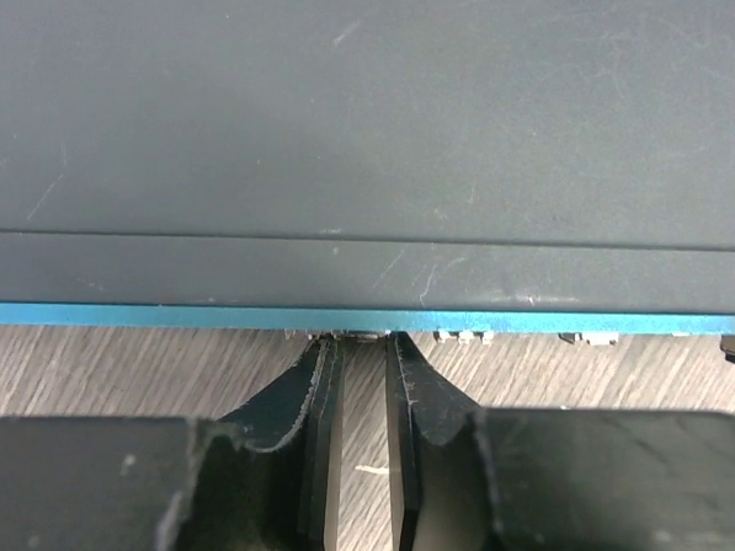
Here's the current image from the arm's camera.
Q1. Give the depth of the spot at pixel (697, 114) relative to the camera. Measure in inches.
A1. 4.4 in.

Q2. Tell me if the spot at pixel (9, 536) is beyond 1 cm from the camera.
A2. Yes.

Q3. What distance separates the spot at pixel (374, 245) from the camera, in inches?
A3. 4.3 in.

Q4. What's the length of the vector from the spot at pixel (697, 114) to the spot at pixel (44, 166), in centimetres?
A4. 14.8 cm.

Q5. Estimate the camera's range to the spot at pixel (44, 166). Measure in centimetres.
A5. 10.4 cm.

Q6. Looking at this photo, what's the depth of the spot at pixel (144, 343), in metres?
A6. 0.151 m.

